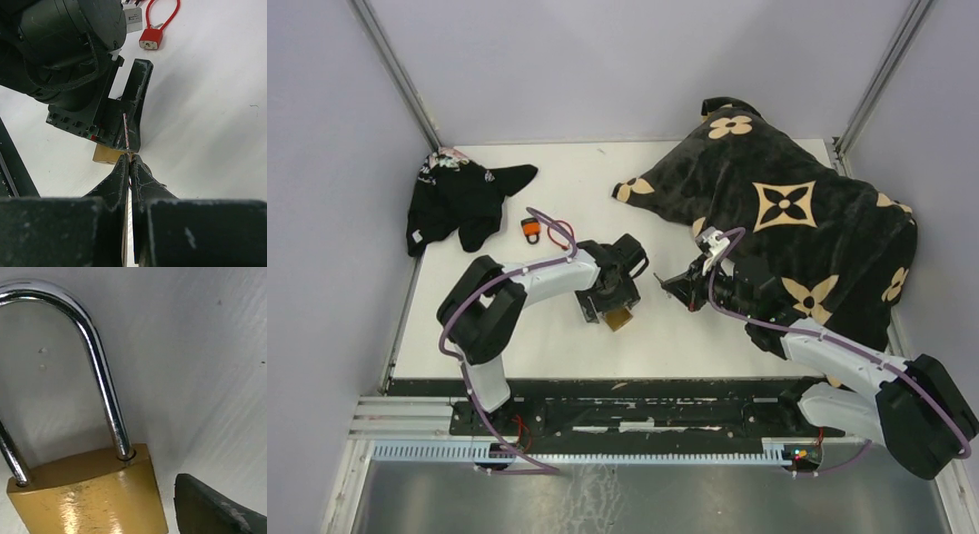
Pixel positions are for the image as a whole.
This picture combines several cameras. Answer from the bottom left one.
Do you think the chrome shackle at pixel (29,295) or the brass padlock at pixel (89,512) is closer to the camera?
chrome shackle
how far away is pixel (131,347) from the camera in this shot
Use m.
0.125
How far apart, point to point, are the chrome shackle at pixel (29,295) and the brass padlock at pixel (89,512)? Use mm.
80
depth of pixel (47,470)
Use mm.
138
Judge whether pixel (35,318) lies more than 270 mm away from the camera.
No
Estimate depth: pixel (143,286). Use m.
0.115
